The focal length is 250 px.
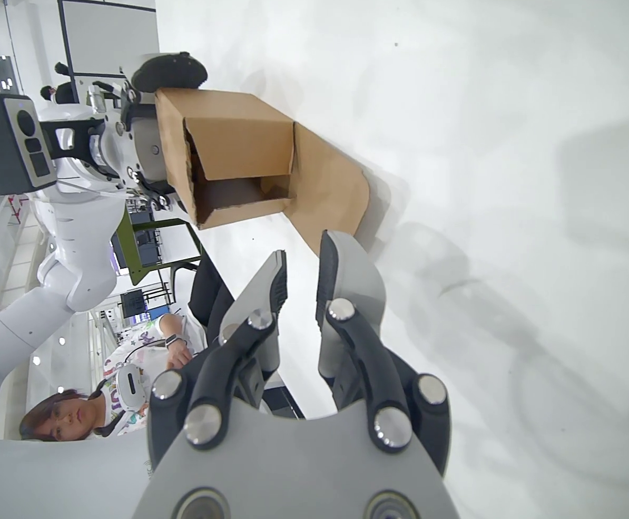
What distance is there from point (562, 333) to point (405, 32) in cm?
13.5

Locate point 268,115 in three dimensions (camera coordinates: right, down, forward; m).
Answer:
(-0.033, -0.103, 0.171)

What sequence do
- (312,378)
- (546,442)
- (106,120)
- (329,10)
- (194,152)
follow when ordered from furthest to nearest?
(312,378) > (106,120) > (194,152) > (329,10) > (546,442)

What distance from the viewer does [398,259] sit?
13.9 cm

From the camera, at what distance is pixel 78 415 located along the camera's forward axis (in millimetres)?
758

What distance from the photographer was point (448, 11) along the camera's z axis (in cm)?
8.4

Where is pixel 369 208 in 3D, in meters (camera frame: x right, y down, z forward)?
(0.032, -0.030, 0.147)

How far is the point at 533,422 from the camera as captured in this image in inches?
3.96

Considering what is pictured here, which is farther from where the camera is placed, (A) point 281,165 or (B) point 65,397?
(B) point 65,397

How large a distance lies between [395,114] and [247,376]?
0.13 meters

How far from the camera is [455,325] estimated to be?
0.395 feet

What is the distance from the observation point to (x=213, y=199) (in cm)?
19.0

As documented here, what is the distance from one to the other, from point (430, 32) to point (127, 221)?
108.6 centimetres

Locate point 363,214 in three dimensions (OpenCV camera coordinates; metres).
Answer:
(0.028, -0.026, 0.144)

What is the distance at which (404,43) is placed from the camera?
0.330 feet

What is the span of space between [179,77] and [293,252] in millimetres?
167

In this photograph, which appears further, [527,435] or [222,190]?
[222,190]

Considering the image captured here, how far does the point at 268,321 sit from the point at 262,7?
23.1 centimetres

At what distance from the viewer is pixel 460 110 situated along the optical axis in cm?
9.2

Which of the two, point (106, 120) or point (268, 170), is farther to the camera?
point (106, 120)

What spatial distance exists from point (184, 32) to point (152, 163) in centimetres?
24.6

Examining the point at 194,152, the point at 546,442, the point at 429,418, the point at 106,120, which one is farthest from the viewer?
the point at 106,120

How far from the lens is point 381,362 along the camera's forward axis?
0.07 meters
